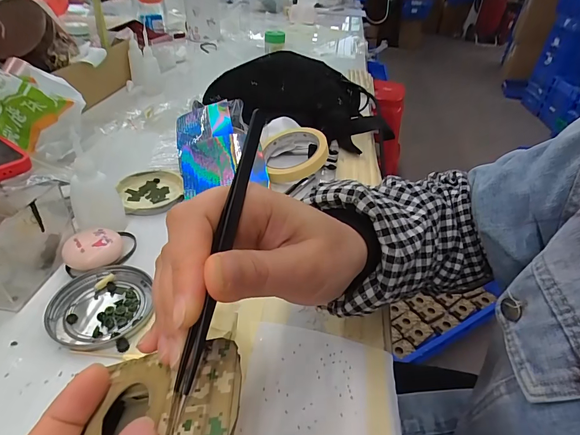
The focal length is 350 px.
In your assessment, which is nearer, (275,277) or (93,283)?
(275,277)

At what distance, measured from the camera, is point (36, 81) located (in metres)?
0.46

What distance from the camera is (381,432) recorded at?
22.9 cm

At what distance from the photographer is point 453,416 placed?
392mm

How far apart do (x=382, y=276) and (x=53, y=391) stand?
232mm

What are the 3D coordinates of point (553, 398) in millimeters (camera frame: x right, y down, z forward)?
(156, 107, 208)

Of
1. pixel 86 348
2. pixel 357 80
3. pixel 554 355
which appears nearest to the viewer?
pixel 554 355

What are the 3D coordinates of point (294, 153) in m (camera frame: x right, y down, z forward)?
(0.007, -0.095, 0.522)

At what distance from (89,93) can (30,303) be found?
47.3 cm

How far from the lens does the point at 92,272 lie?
310mm

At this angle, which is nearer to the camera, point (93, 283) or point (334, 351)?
point (334, 351)

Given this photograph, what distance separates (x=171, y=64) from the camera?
2.825 ft

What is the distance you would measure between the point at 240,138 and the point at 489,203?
0.30 metres

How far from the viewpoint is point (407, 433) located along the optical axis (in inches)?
15.11

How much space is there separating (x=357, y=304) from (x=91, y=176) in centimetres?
26.7

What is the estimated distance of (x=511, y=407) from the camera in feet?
0.77

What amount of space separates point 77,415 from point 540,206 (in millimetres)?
302

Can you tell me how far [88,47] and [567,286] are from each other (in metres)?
0.70

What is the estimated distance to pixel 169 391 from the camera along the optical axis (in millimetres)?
143

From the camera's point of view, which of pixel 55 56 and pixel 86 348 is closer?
pixel 86 348

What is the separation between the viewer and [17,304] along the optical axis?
28.7 centimetres

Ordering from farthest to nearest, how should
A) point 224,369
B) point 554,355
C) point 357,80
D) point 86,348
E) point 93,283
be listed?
point 357,80
point 93,283
point 86,348
point 554,355
point 224,369

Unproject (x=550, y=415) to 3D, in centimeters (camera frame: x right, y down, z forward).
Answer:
(15.4, 11.8, 20.9)
